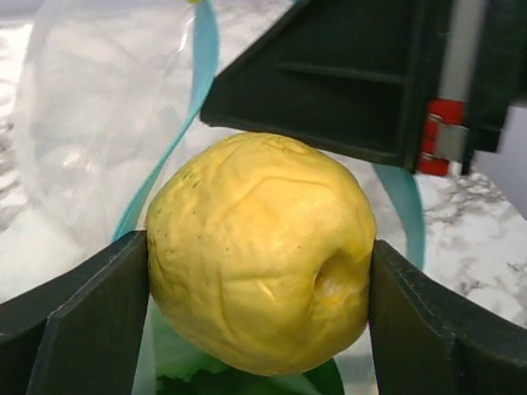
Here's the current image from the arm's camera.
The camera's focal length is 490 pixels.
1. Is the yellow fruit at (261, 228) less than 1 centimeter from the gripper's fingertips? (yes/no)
No.
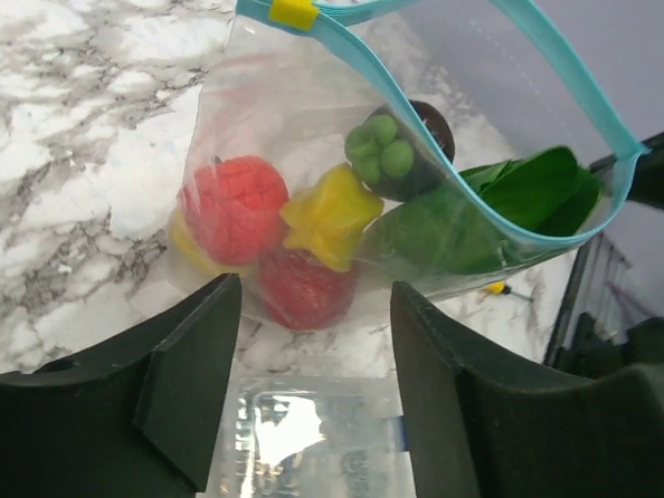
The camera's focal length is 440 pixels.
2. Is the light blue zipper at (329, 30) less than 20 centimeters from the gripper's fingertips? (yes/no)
Yes.
